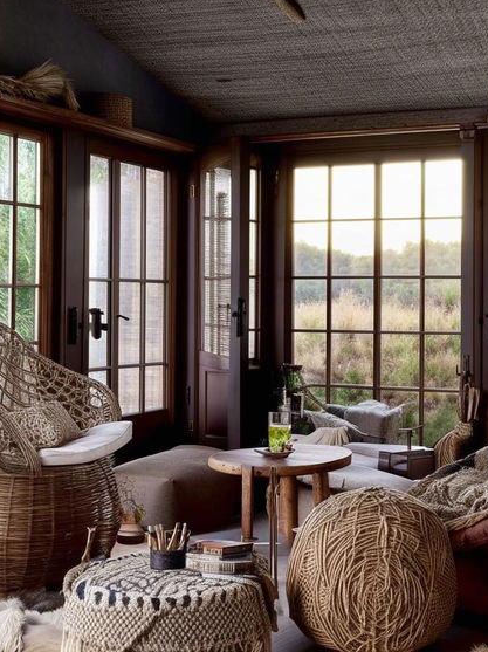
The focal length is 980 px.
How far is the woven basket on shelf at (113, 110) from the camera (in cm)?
515.2
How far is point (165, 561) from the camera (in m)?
2.852
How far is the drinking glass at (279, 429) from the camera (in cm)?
402.3
